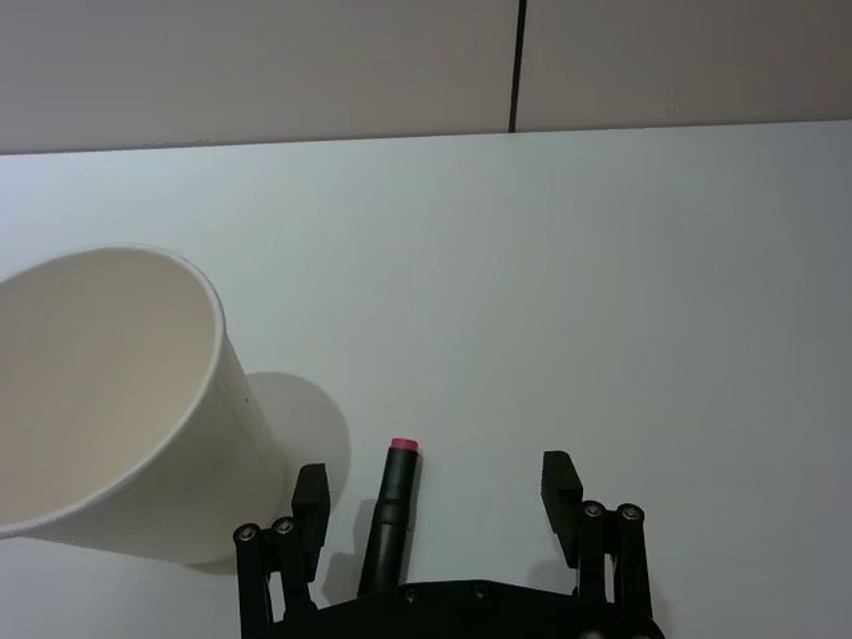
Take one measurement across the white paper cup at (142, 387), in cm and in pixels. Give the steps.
Physical span ≈ 10.1 cm
Edge pixels: (142, 248), (142, 555)
Apparent span = 555 - 248 = 307 px
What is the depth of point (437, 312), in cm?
29.6
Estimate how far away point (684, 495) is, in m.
0.24
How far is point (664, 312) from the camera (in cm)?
29.3
